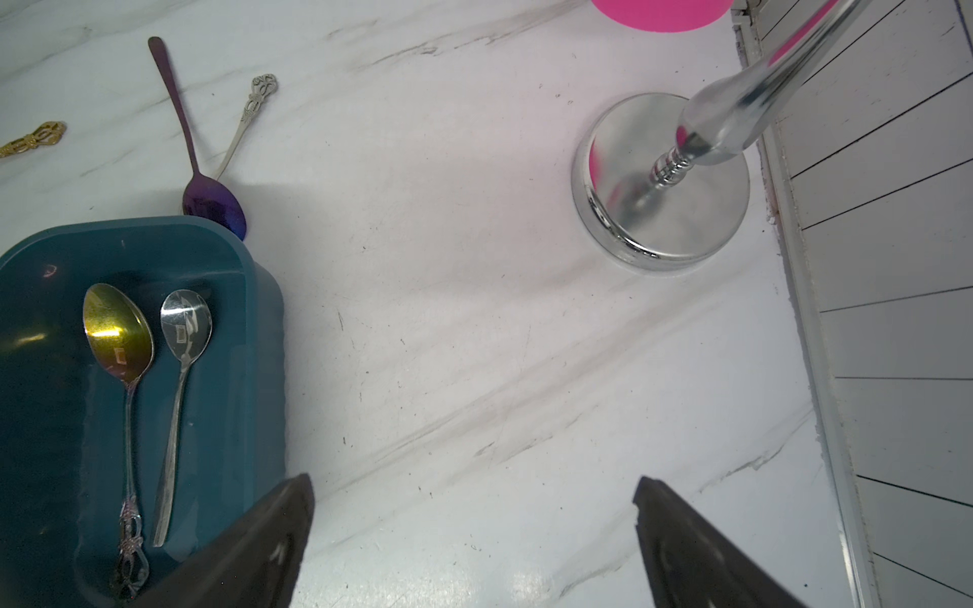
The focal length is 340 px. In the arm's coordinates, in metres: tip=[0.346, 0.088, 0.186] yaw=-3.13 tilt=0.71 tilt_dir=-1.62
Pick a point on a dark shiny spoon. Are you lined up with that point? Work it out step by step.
Dark shiny spoon: at (208, 199)
Where the gripper would land if it went straight down: (462, 432)
Gap right in the picture ≈ -0.203 m
Gap up in the picture ≈ 0.165 m
Picture right, in the arm's axes = (cos(yaw), sin(yaw)) = (cos(-3.13), sin(-3.13)) = (-1.000, -0.012)
Picture up, in the arm's axes = (-sin(yaw), cos(yaw)) = (0.012, -1.000)
Move = gap right × picture right + gap up × picture up = -0.203 × (-1.000, -0.012) + 0.165 × (0.012, -1.000) = (0.205, -0.163) m
New position = tip + move = (0.346, 0.088) + (0.205, -0.163) = (0.551, -0.075) m
Distance to move = √(0.205² + (-0.163)²) = 0.262 m
Lined up (within 0.02 m)? 0.262 ≥ 0.02, so no
